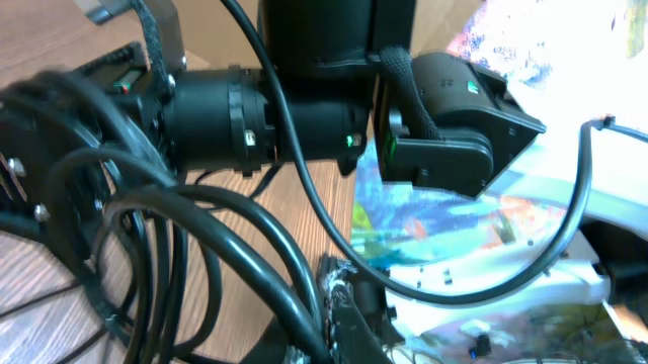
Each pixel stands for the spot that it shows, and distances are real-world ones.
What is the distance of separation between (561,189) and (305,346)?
0.776 feet

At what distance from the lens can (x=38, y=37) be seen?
0.577m

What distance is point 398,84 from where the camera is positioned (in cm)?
16.3

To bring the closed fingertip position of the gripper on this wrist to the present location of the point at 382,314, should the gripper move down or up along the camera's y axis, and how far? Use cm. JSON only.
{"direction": "down", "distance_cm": 10.4}

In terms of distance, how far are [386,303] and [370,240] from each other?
0.797m

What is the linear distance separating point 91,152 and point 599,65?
3.022ft

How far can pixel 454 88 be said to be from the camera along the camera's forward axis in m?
0.178

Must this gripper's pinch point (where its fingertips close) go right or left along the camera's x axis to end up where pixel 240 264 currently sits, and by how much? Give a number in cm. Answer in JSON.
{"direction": "left", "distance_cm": 1.8}

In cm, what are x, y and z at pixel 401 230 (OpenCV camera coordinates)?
(25.1, 15.6, 108.6)

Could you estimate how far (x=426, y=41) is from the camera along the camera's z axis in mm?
699

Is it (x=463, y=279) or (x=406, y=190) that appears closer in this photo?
(x=463, y=279)

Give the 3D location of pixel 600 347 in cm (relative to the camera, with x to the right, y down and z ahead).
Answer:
(86.3, 51.6, 102.1)

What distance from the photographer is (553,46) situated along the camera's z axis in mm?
689

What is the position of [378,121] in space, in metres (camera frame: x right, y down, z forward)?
(0.030, -0.035, 0.187)

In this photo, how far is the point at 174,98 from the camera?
0.163 m

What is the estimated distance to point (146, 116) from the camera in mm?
138

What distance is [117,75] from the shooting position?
14.8cm

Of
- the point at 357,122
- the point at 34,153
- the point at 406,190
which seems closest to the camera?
the point at 34,153

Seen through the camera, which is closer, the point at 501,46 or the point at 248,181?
the point at 248,181

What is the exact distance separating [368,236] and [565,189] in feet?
2.997

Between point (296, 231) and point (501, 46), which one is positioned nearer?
point (296, 231)

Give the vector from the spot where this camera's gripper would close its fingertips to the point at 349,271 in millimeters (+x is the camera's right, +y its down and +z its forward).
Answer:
(42, 115, 456)

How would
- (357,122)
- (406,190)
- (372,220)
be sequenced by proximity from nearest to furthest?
1. (357,122)
2. (406,190)
3. (372,220)

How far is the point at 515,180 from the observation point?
21.8 centimetres

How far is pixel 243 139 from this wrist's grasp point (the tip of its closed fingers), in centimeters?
10.2

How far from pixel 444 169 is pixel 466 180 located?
0.69 inches

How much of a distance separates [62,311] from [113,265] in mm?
67
